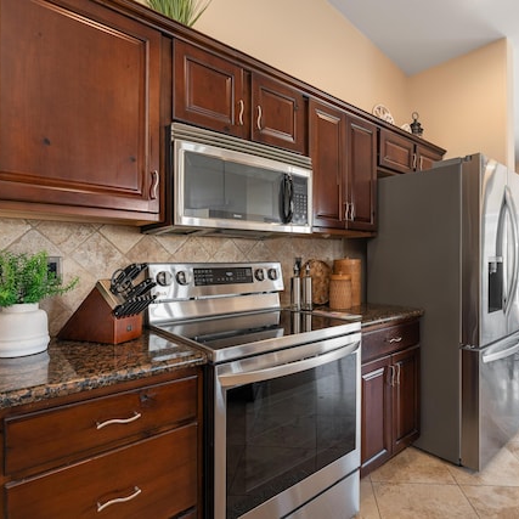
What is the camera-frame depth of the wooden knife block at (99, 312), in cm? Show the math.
Opposite edges: (59, 331), (143, 330)
True span parallel to the image plane ~ 31.0 cm
Span in the image = sqrt((143 - 59)**2 + (331 - 330)**2) = 84 px
Focal length ~ 370 px
Depth = focal length * true span / span in the image = 370 * 31.0 / 84 = 136.5 cm
